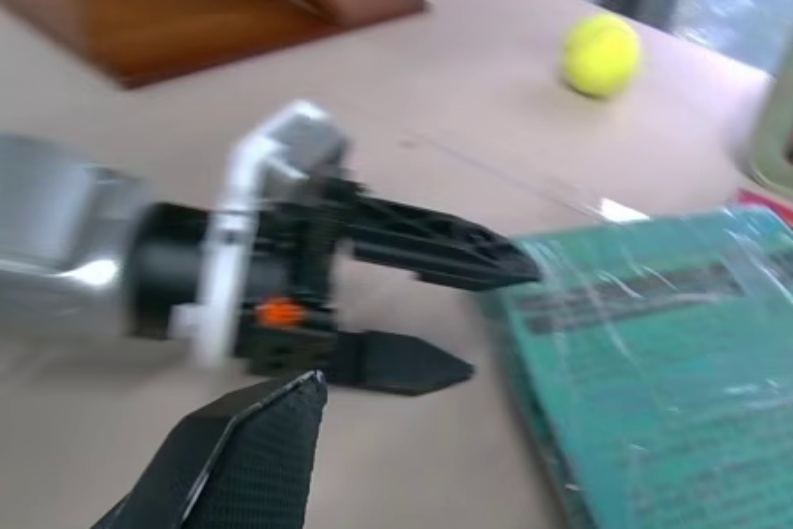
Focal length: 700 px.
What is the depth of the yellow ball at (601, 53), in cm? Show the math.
Real size ~ 5.9 cm
Endpoints: (601, 15), (601, 96)
Apparent size = 96 - 15 = 81 px
Depth = focal length * real size / apparent size = 700 * 5.9 / 81 = 51.0 cm
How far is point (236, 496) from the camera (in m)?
0.072
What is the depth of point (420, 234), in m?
0.253
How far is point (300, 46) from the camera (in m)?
0.515
